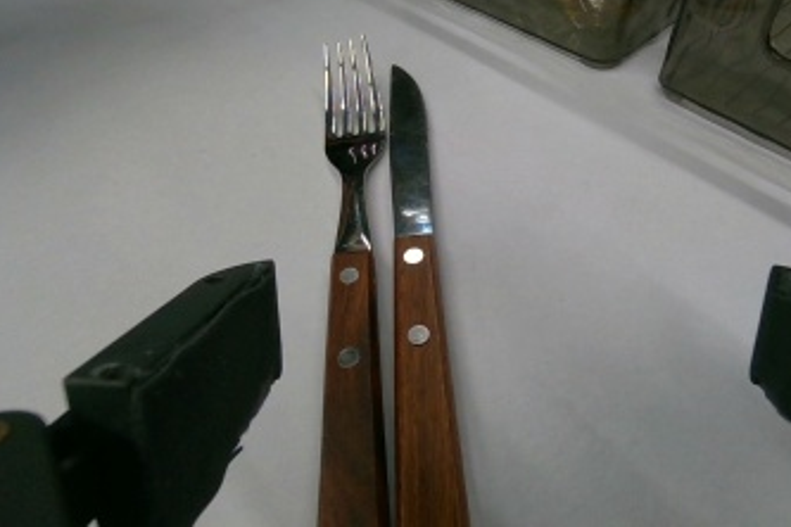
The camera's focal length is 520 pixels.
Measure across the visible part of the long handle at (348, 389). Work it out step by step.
True size ~ 1.4 cm
Edge pixels: (326, 389), (381, 389)
Size in pixels = 381 - 326 = 55 px
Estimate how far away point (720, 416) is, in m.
0.129
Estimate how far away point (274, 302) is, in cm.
8.1
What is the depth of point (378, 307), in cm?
15.4
